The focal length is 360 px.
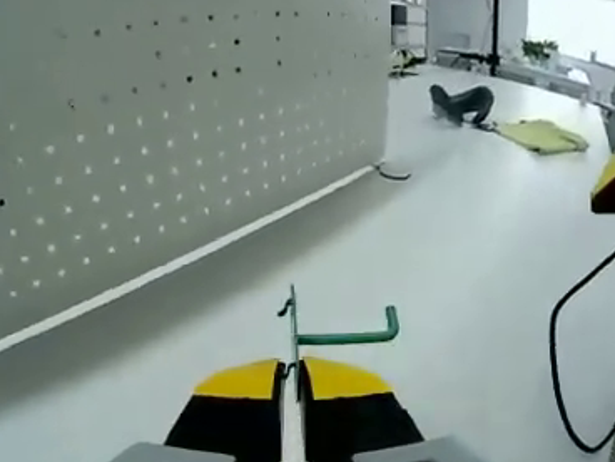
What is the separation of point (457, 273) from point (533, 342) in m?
0.11

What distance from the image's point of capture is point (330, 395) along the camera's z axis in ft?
0.27

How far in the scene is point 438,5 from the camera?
167.48 inches

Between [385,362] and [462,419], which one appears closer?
[462,419]

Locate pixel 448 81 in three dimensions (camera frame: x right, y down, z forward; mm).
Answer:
(604, -608, 1301)

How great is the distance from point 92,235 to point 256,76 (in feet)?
0.70

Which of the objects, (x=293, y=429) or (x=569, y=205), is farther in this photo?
(x=569, y=205)

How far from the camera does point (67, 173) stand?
8.77 inches

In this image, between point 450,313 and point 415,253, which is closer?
point 450,313

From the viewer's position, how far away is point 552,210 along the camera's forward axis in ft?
1.41

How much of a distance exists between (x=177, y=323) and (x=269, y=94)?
0.774 ft

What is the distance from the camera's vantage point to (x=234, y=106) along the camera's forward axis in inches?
12.30

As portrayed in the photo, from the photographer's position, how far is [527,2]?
3.72 metres

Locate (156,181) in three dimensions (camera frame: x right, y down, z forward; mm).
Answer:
(-131, -41, 286)

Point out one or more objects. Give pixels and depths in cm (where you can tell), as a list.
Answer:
- large white pegboard (107, 102): 22.4 cm
- green hook (345, 338)
- black cable (552, 349)
- yellow-green cloth (543, 136): 68.7 cm

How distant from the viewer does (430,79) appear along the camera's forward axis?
1.31 m

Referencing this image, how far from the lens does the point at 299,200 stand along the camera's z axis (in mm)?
445

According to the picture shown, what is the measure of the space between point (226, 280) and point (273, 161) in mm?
139
